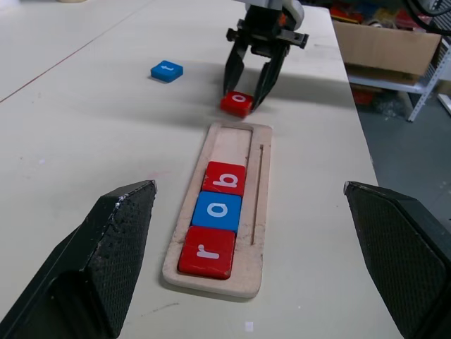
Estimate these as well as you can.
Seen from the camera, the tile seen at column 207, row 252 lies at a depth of 6.7 inches.
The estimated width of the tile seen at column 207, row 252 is 1.2 inches.
